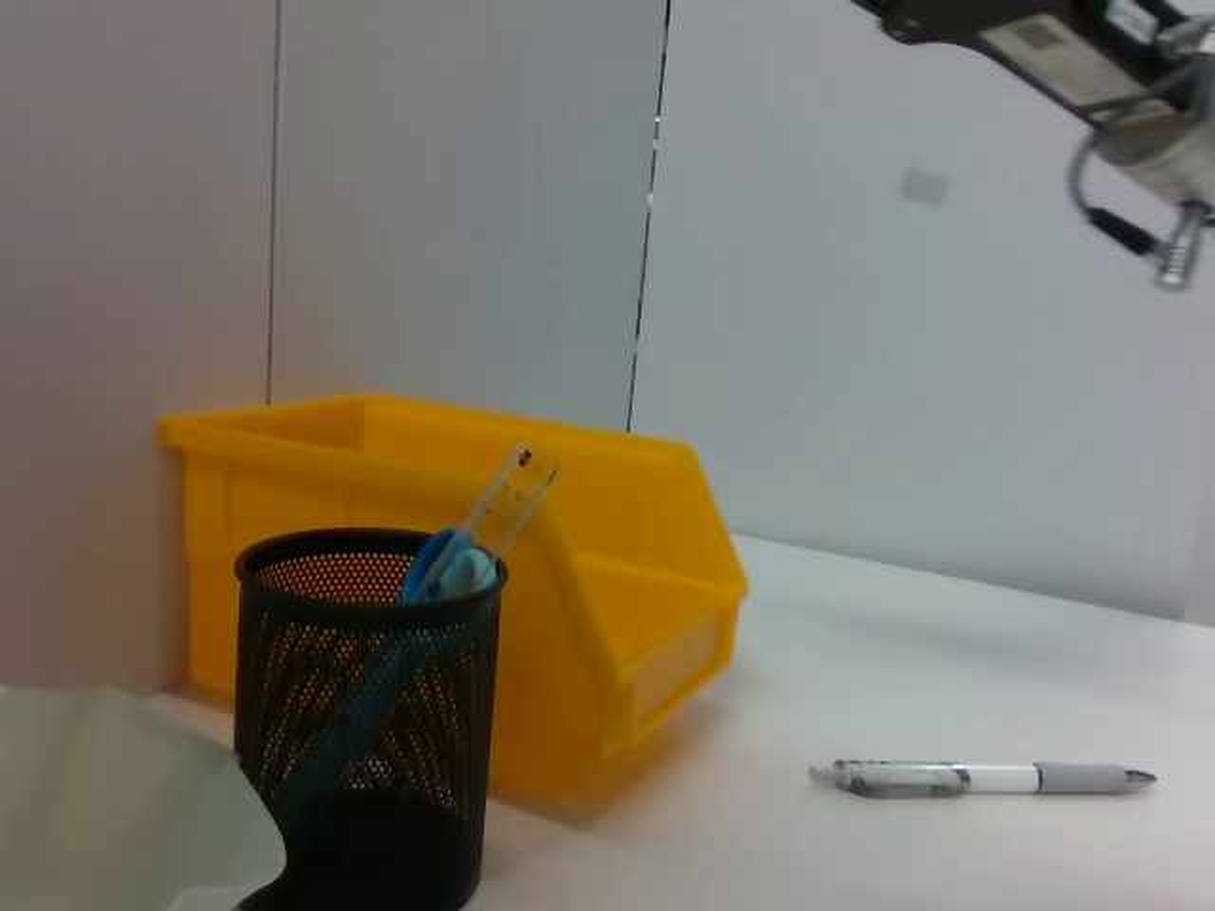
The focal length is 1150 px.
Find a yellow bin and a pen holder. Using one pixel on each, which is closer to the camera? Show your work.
Yellow bin: at (608, 570), depth ≈ 53.5 cm
Pen holder: at (371, 712), depth ≈ 32.8 cm
Comparison: 32.8 < 53.5
Answer: pen holder
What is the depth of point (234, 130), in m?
0.491
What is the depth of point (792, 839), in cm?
42.3
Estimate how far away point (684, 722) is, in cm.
52.1
